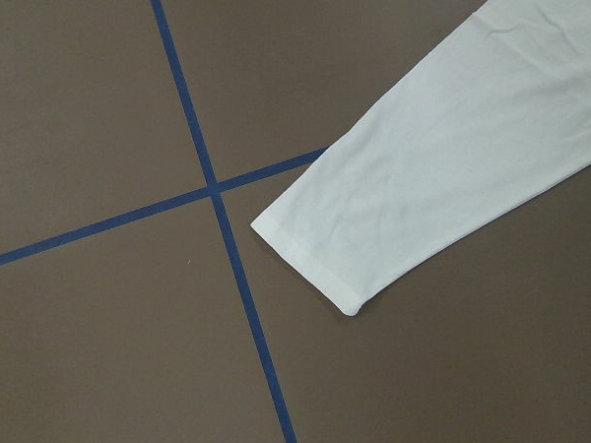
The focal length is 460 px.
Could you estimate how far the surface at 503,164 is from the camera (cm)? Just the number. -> 42.7
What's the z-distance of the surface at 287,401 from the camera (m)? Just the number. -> 0.416
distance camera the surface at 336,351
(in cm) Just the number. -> 41.8
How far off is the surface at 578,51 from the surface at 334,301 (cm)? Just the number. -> 33.3
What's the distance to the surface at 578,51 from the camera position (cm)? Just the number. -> 43.5
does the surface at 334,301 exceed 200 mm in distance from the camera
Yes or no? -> Yes
